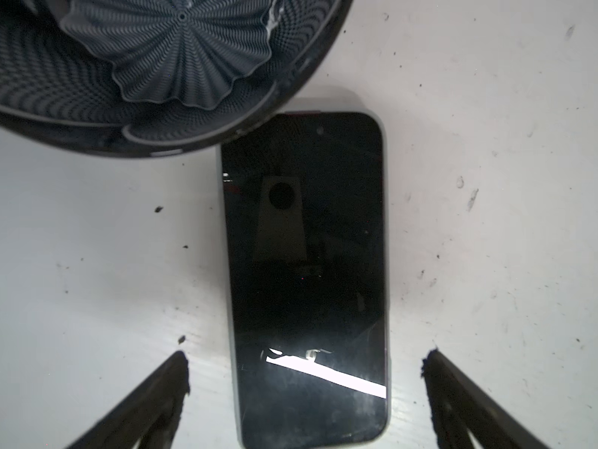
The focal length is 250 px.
Which is the closer of the two, the patterned bowl @ (142, 78) or point (44, 349)?
a: the patterned bowl @ (142, 78)
b: point (44, 349)
a: the patterned bowl @ (142, 78)
Which is the closer of the two, point (133, 266) or point (547, 312)?
a: point (547, 312)
b: point (133, 266)
b: point (133, 266)
Which is the closer of the two, point (471, 400) or point (89, 259)?
a: point (89, 259)
b: point (471, 400)
b: point (471, 400)
How long would a straight line from the patterned bowl @ (142, 78) to point (44, 349) be?
a: 365 mm
b: 638 mm
c: 119 mm
d: 209 mm
c: 119 mm
In this picture, how far from the camera is point (486, 339)?
a: 45 mm
b: 136 mm
c: 78 mm
d: 237 mm
b: 136 mm
what depth is point (358, 429) at
a: 124 mm
b: 82 mm
a: 124 mm
